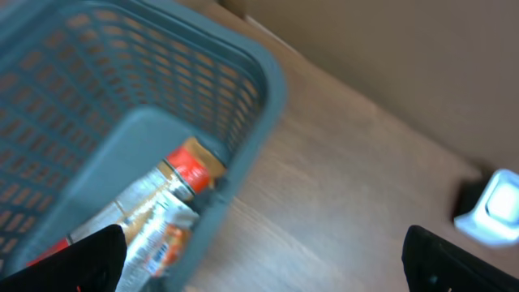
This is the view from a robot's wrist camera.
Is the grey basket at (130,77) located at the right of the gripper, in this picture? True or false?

false

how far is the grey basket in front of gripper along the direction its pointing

approximately 36.7 cm

